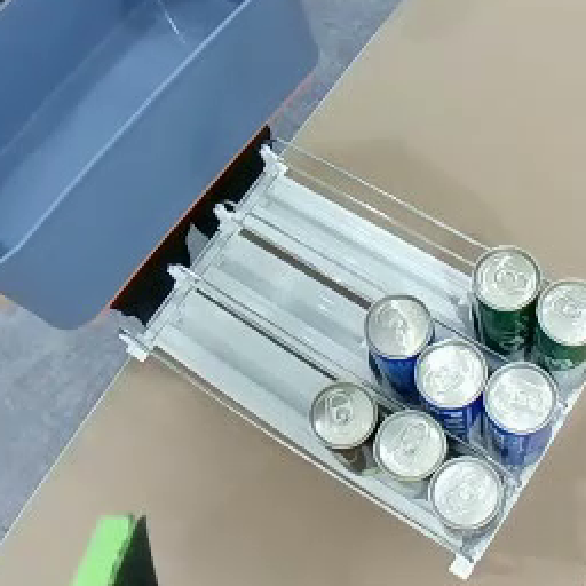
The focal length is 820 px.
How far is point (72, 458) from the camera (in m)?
0.735
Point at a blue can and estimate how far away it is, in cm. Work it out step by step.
Location: (449, 367)
Endpoints: (418, 383), (481, 393)
Apparent span = √((481 − 418)² + (393 − 383)²) = 64 px
Physical span ≈ 4.5 cm
Depth = focal length × physical span ÷ apparent span = 820 × 4.5 ÷ 64 = 57.7 cm
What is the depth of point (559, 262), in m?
0.751
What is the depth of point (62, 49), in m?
0.610
